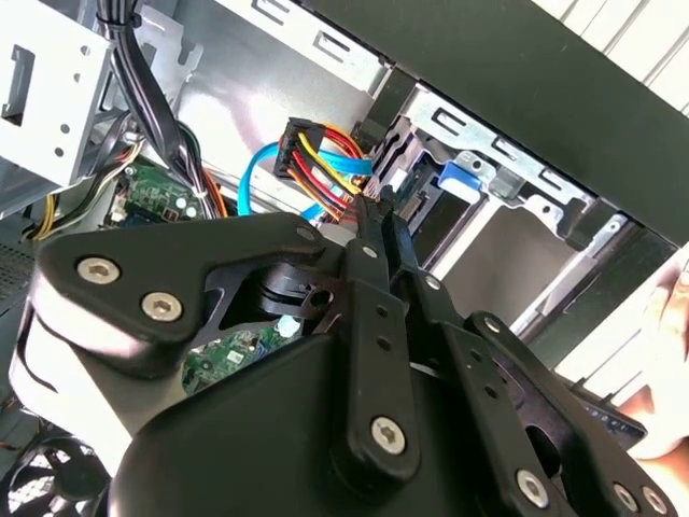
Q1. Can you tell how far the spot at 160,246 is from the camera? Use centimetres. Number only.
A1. 8.3

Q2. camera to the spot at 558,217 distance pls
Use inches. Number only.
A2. 6.8

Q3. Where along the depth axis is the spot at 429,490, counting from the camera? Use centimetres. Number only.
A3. 6.7

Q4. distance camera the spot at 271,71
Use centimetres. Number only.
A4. 29.6

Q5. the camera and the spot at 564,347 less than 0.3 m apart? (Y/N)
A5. Y

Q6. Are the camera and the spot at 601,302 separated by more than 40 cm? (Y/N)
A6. N

